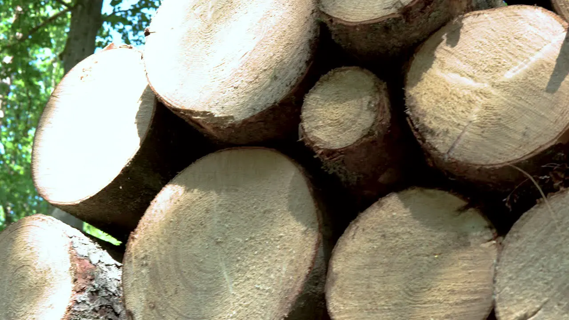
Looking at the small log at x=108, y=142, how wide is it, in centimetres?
31.7 centimetres
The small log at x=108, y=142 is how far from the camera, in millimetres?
1628 millimetres
